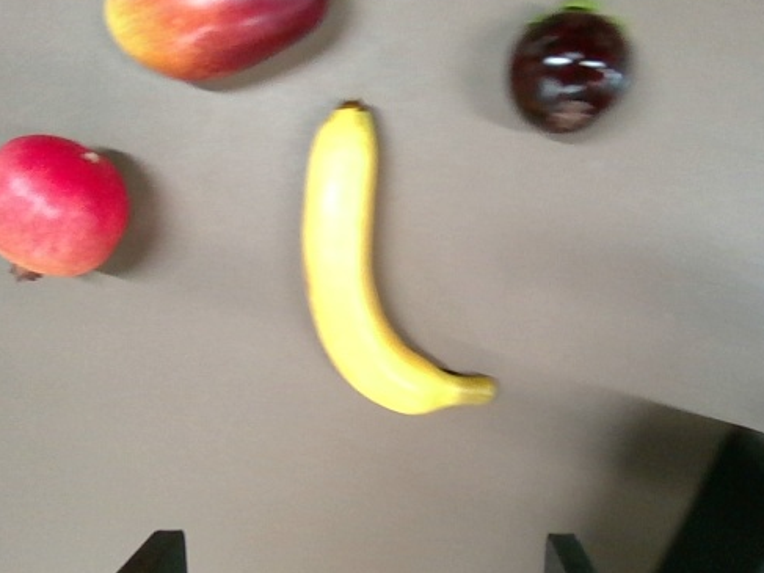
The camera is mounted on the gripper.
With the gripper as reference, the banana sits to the left.
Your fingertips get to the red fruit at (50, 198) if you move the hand 17.6 cm left, 12.0 cm up and 16.5 cm forward.
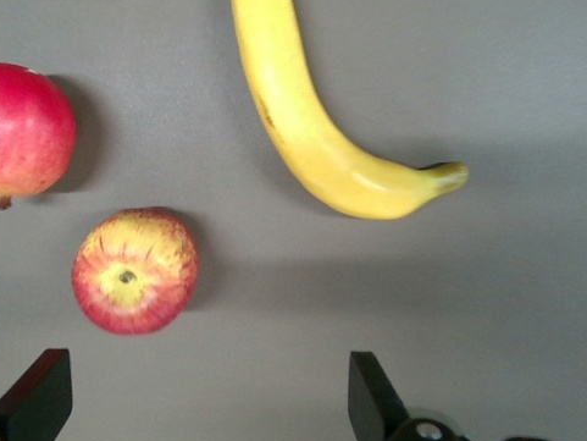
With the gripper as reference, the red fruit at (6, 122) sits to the left.
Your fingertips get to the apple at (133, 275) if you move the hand 4.9 cm left, 1.0 cm up and 10.3 cm forward.
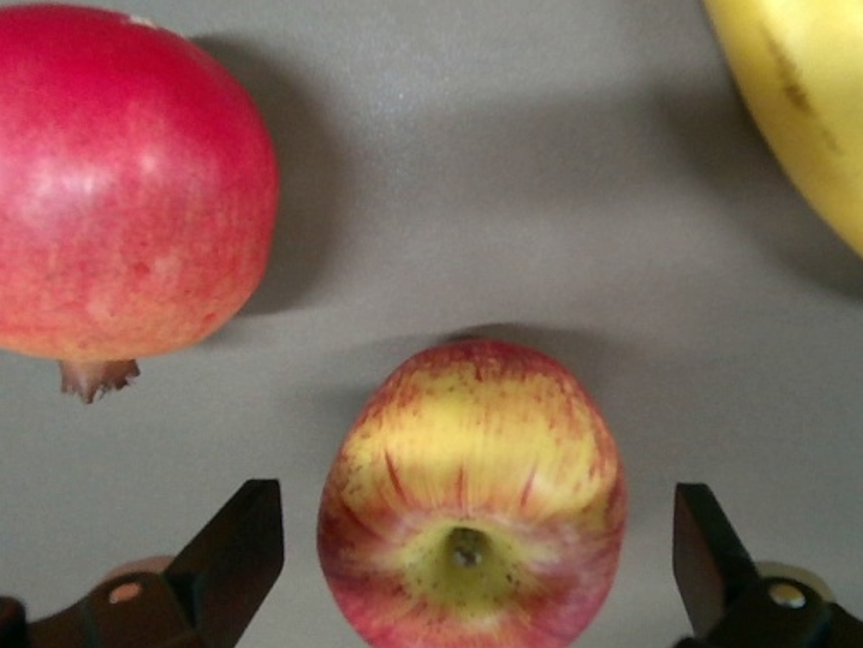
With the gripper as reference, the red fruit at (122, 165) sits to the left.
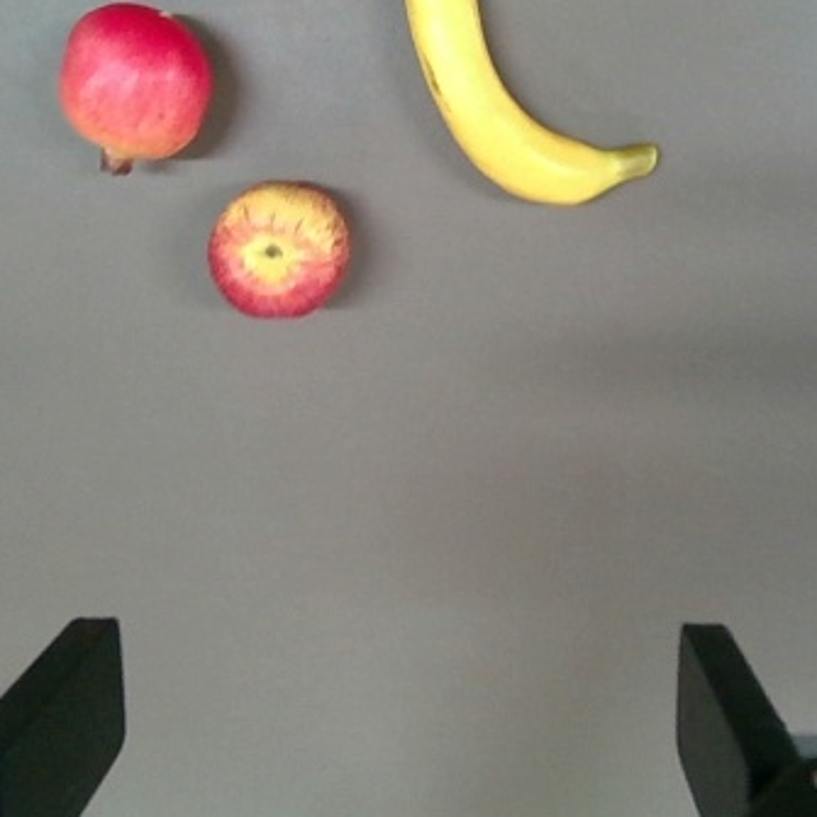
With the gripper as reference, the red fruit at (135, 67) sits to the left.
